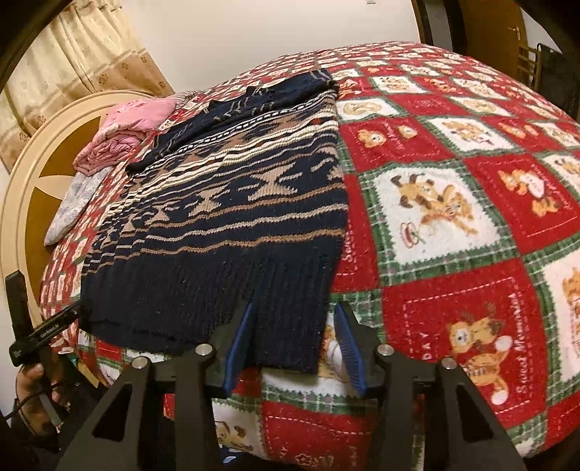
In this photo, does the spot at <212, 296> lie less than 0.07 metres from the point the shot was taken from?
Answer:
no
Out of the spot at <131, 114> and the spot at <221, 262>, which one is the farther away?
Answer:
spot at <131, 114>
Report the depth value at the spot at <387, 151>. (in m) Number only.
Answer:
0.169
When you look at this picture and think about how far things are from the camera, which would you say is nearer, the spot at <215, 376> or the spot at <179, 247>?
Answer:
spot at <215, 376>
Distance of the spot at <407, 342> from the lens? (in m) Number only.
Answer:
0.092
How far would I have to move to get from the spot at <215, 376> to the spot at <407, 342> in a straight line? (in m) Number only.
Answer:
0.088
